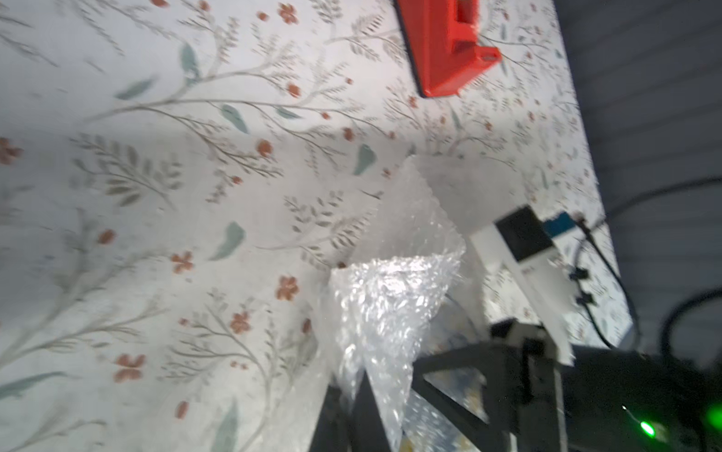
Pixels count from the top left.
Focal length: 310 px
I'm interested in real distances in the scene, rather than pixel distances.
Distance (point [570, 301], point [41, 114]) = 316 mm.
depth order point [570, 301] vs point [41, 114] - farther = Point [570, 301].
spatial distance point [261, 429] to point [197, 212] = 132 mm.
estimated depth of point [562, 323] = 207 mm.
depth at point [261, 429] = 197 mm.
depth of point [157, 125] = 175 mm.
estimated depth of point [11, 251] = 136 mm.
